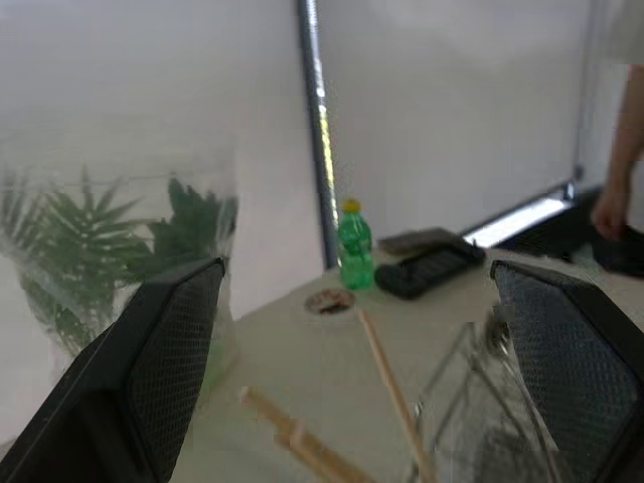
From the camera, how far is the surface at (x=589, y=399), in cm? The camera is separated from the surface at (x=589, y=399) by 6.8 centimeters.
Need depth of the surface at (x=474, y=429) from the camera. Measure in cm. The depth of the surface at (x=474, y=429) is 37.3 centimeters.
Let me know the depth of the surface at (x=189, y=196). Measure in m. Looking through the camera, the surface at (x=189, y=196) is about 0.418 meters away.
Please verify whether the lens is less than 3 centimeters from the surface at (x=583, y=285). No.
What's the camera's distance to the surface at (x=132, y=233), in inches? The surface at (x=132, y=233) appears at a camera distance of 15.3 inches.
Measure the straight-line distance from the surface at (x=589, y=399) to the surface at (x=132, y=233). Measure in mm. The surface at (x=589, y=399) and the surface at (x=132, y=233) are 397 millimeters apart.
